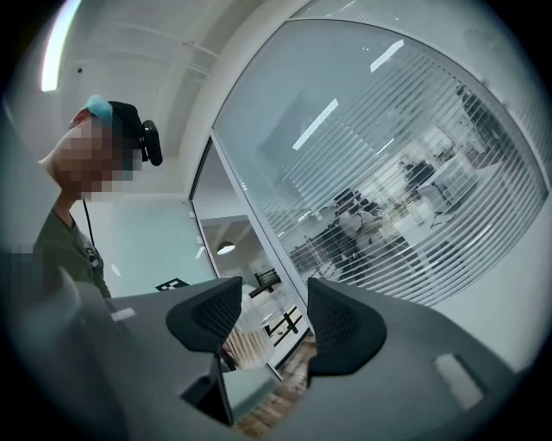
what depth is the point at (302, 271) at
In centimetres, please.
About 53 centimetres from the camera.
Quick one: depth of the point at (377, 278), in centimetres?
I'd say 34 centimetres.
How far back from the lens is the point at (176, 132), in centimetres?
The camera is 145 centimetres from the point at (176, 132).
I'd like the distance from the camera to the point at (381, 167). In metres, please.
The camera is 0.31 metres from the point at (381, 167).
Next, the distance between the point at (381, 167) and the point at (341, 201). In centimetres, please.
About 17 centimetres apart.
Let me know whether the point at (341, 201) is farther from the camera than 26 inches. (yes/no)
no
